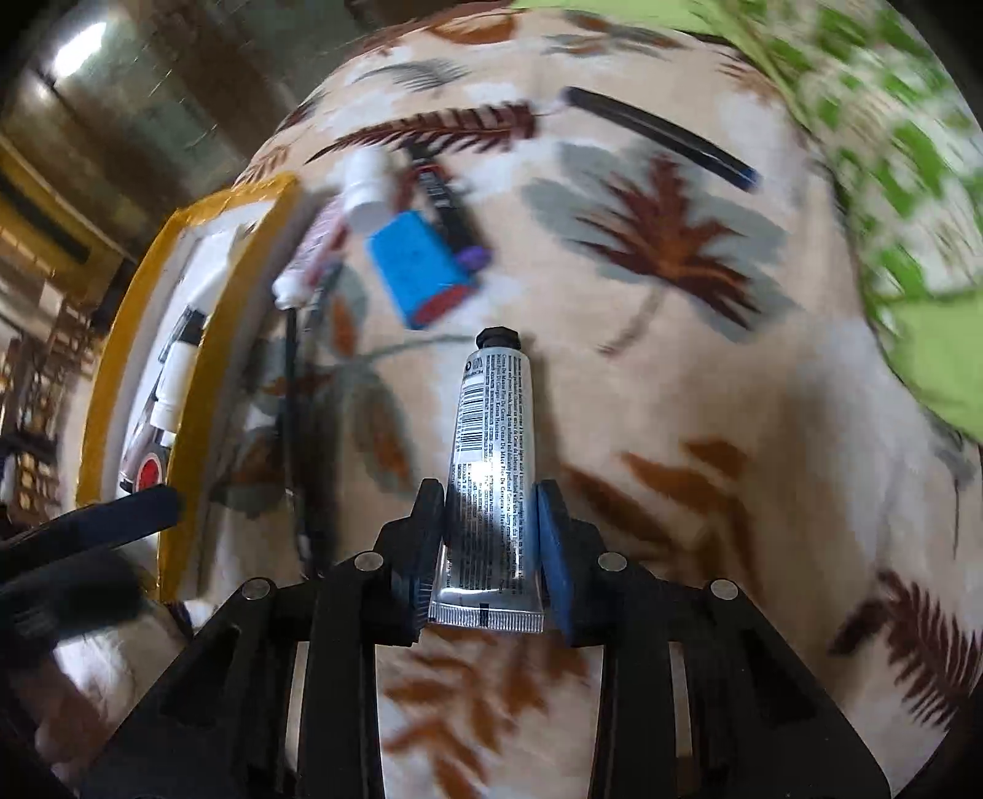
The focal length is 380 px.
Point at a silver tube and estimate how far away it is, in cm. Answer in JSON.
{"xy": [486, 581], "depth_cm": 10.1}
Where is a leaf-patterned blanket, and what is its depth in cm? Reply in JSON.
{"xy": [722, 412], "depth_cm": 11.9}
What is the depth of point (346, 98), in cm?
31.5
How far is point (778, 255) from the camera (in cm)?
12.9
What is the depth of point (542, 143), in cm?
19.1
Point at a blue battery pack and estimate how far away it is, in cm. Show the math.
Position in the image: (421, 273)
Edge pixels: (388, 288), (447, 246)
Size in pixels = √((447 - 388)² + (288 - 246)²) = 72 px
True size ≈ 3.3 cm
Depth = focal length · true size / size in pixels = 380 · 3.3 / 72 = 17.4 cm
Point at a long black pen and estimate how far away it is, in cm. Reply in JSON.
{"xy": [704, 153], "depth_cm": 15.1}
